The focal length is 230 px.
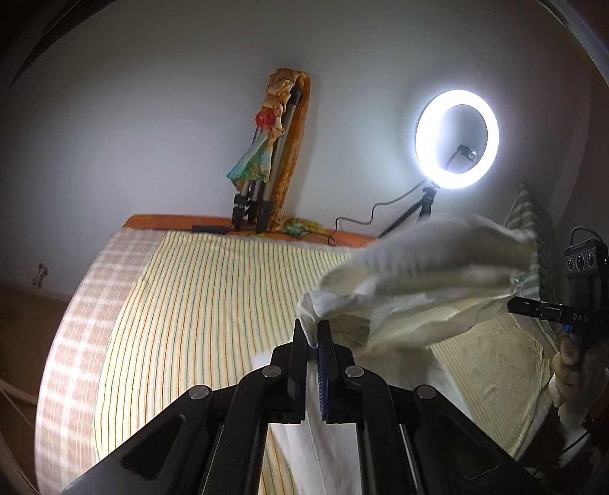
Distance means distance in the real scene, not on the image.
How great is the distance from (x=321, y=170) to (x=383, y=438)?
501mm

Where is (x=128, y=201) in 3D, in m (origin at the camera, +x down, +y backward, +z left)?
(-0.139, -0.402, 0.411)

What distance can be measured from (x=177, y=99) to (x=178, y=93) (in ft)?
0.039

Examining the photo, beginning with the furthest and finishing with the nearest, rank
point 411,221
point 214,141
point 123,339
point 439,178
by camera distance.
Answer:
point 411,221 → point 439,178 → point 214,141 → point 123,339

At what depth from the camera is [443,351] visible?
1.085ft

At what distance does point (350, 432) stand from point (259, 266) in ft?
0.928

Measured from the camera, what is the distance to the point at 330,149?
1.495 feet

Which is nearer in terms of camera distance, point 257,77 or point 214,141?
point 257,77

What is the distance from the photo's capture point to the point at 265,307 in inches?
12.49

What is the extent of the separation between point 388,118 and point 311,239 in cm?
32.9

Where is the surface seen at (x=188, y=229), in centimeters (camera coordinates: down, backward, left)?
(-6.8, -42.4, 24.1)

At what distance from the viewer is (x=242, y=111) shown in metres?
0.362

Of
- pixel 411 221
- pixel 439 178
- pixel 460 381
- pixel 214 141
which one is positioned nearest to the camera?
pixel 460 381

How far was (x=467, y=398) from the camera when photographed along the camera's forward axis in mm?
255

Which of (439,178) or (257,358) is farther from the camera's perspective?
(439,178)

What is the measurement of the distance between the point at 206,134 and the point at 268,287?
0.319m

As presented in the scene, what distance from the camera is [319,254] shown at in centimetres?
46.6

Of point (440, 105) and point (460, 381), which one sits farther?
point (440, 105)

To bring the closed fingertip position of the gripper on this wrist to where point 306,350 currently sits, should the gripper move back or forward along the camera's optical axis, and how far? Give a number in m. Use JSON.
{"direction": "back", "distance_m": 0.032}

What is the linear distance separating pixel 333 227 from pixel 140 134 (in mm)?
506

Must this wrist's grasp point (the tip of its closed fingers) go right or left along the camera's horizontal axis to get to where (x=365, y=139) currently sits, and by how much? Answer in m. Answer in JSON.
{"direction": "right", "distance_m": 0.126}

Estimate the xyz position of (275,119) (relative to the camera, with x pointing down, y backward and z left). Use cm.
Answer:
(-23.6, -33.0, 5.6)

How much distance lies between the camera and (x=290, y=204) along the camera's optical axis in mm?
520

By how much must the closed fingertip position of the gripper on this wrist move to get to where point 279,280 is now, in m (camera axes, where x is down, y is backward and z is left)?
(-0.006, -0.240, 0.047)

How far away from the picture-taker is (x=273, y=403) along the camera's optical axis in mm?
66

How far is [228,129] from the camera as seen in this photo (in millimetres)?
378

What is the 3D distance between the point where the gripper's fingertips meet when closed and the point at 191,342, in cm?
18.5
